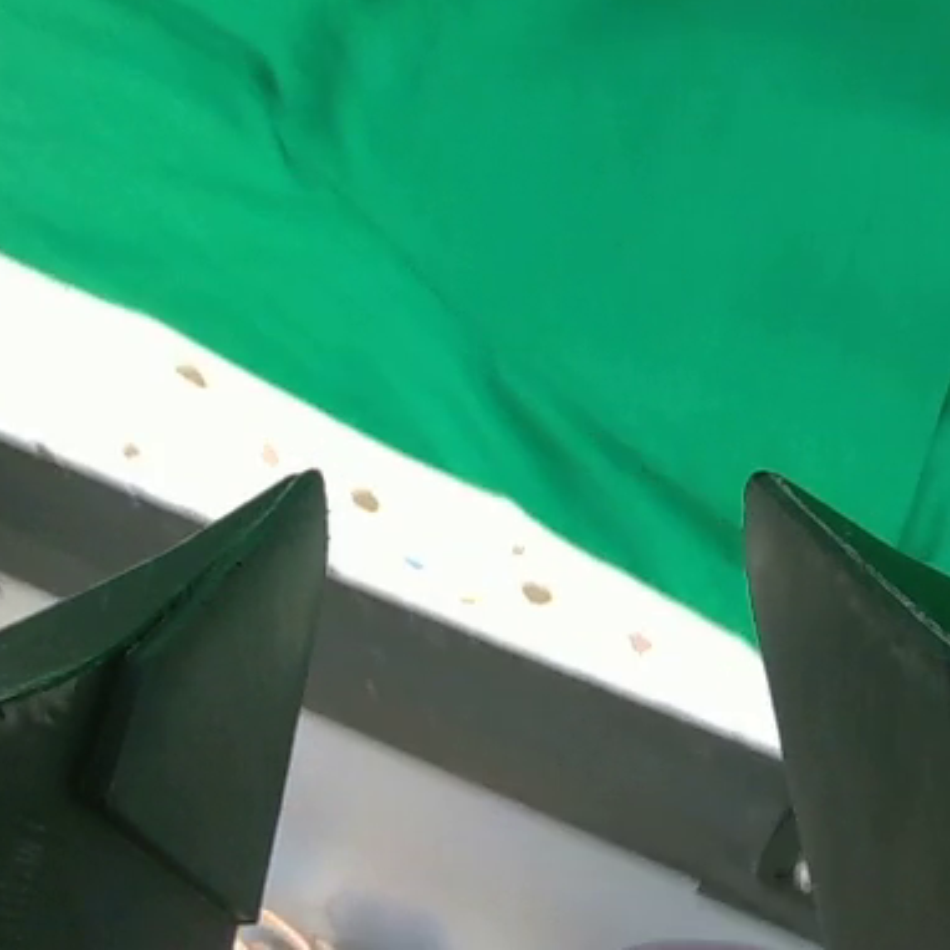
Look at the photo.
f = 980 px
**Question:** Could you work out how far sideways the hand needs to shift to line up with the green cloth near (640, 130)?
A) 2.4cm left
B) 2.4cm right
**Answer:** B

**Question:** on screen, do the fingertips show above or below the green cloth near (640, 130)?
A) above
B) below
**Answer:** B

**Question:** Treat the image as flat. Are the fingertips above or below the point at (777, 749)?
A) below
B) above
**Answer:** B

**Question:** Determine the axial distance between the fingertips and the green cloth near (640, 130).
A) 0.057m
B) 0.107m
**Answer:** B

